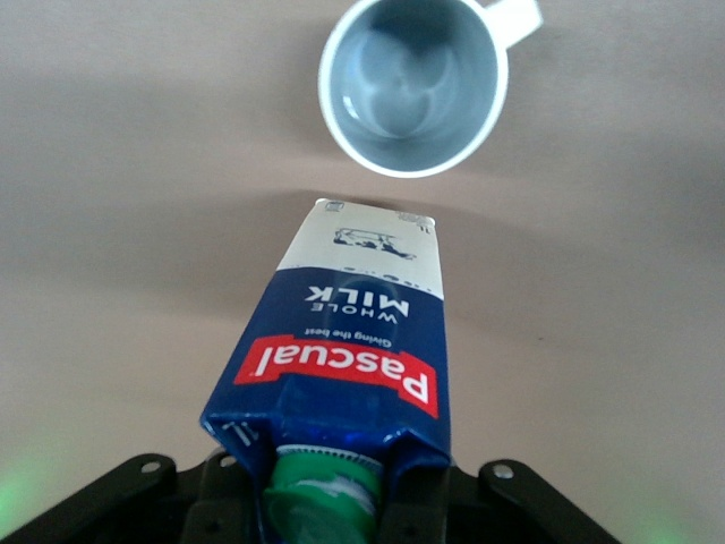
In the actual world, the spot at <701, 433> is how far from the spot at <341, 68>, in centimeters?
Around 43.7 cm.
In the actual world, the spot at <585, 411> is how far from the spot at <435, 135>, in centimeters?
Around 28.5 cm.
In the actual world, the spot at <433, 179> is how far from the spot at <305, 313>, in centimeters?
Around 20.1 cm.
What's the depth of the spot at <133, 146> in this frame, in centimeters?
Approximately 29.9 cm.
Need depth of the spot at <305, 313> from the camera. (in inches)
Roughly 5.1 in from the viewpoint.
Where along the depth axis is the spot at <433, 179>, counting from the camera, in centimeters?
It's roughly 30.3 cm from the lens.
